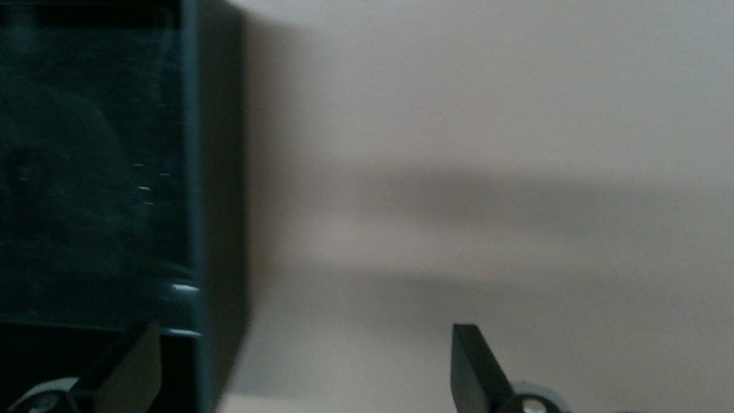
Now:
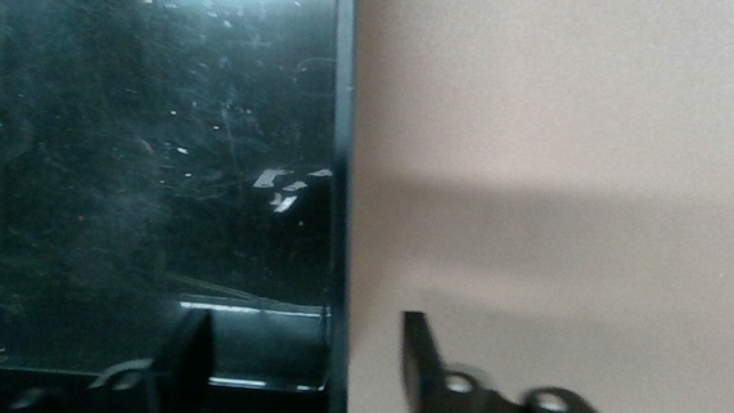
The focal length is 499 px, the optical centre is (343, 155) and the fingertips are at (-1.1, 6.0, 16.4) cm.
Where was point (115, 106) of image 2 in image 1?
[103, 160]
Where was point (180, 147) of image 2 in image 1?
[144, 186]
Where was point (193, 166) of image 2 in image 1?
[153, 198]
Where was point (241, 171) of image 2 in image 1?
[179, 201]
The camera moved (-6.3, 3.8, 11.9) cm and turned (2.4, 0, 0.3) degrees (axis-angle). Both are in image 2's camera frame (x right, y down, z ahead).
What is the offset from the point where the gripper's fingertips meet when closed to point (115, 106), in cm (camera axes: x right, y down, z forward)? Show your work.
Same point in image 1: (103, 160)
Lens distortion: small
Without the rotation = (103, 160) rotated by (-2.4, 0, -0.3) degrees = (103, 182)
Shift in y = 182 - 106 = 76 px
Pixels from centre = 182 - 155 = 27 px
Depth = (focal length × move down - pixels from centre × move ahead) / shift = (499 × 3.8 - 27 × 11.9) / 76 = (1896.2 - 321.3) / 76 = 1574.9 / 76 = 20.7 cm
Right of the camera = (x - centre x) × depth / focal length = (115 - 343) × 20.7 / 499 = -9.5 cm
Down from the camera = (y - centre y) × depth / focal length = (106 - 155) × 20.7 / 499 = -2.0 cm
From the fingertips = (right, down, depth) - fingertips = (-9.5, -2.0, 20.7) - (-1.1, 6.0, 16.4) = (-8.4, -8.0, 4.3) cm
Between the fingers? no
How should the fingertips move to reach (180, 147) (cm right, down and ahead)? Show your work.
Same point in image 1: (144, 186)
Lens distortion: small
Without the rotation = (144, 186) rotated by (-2.4, 0, -0.3) degrees = (144, 208)
Shift in y = 208 - 147 = 61 px
Pixels from centre = 208 - 155 = 53 px
Depth = (focal length × move down - pixels from centre × move ahead) / shift = (499 × 3.8 - 53 × 11.9) / 61 = (1896.2 - 630.7) / 61 = 1265.5 / 61 = 20.7 cm
Right of the camera = (x - centre x) × depth / focal length = (180 - 343) × 20.7 / 499 = -6.8 cm
Down from the camera = (y - centre y) × depth / focal length = (147 - 155) × 20.7 / 499 = -0.3 cm
From the fingertips = (right, down, depth) - fingertips = (-6.8, -0.3, 20.7) - (-1.1, 6.0, 16.4) = (-5.7, -6.3, 4.3) cm
Between the fingers? no
